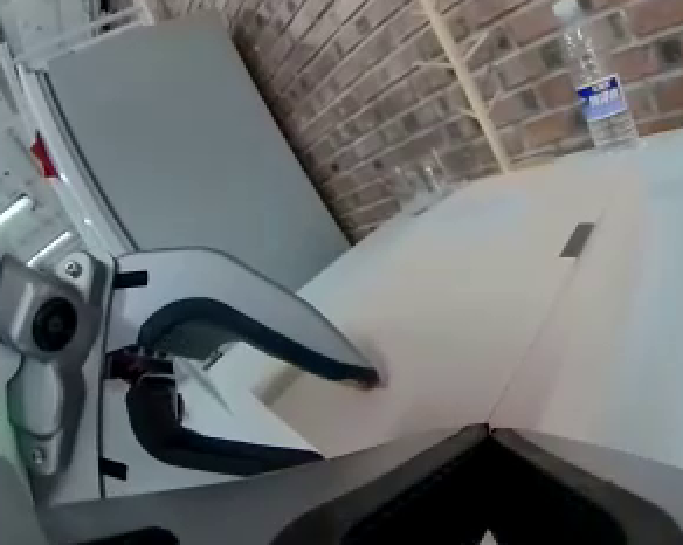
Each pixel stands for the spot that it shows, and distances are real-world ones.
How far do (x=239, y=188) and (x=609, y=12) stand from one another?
36.36 inches

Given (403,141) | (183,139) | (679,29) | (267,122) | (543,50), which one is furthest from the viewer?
(267,122)

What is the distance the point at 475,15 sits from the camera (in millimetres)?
485

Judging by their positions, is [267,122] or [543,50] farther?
[267,122]

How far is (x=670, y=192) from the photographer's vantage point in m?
0.232

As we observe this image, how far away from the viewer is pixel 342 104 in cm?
88.0

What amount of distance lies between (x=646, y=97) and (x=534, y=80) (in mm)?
192

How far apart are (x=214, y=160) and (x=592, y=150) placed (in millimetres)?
900

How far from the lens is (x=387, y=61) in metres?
0.693

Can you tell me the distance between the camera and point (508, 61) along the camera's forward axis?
492 mm

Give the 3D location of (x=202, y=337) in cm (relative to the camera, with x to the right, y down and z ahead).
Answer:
(-6.2, 2.8, 16.3)

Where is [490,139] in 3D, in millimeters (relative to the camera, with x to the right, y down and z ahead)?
(231, -223, 518)

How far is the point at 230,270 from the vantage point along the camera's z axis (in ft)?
0.504

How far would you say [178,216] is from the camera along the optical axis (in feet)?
2.994

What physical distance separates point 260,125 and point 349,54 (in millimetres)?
358

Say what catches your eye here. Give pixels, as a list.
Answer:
- water bottle [602, 73]

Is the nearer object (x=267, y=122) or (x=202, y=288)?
(x=202, y=288)

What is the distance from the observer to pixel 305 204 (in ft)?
3.537
